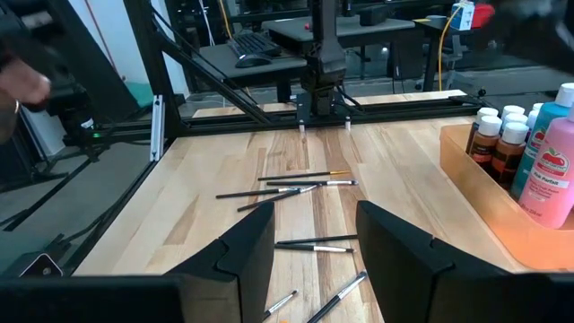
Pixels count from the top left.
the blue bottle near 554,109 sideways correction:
12.2 in to the right
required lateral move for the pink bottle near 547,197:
Right
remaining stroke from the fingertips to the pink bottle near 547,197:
8.4 in
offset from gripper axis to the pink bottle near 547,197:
11.6 in to the right / 4.2 in down
